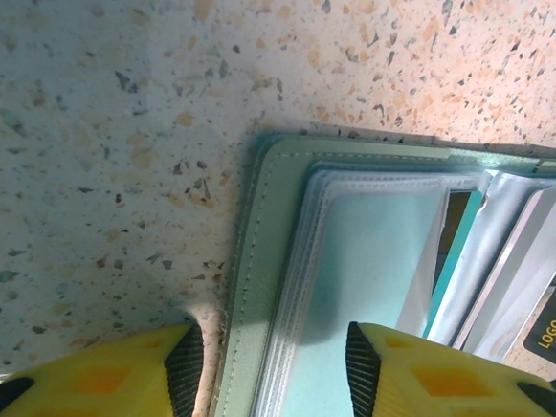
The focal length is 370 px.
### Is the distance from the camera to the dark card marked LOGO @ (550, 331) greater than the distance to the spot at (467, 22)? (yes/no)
yes

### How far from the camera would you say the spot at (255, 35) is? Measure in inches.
Roughly 2.7in from the viewpoint.

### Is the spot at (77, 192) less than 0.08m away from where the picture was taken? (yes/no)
yes

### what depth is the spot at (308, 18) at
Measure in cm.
7.1cm.

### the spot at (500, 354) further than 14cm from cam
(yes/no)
yes

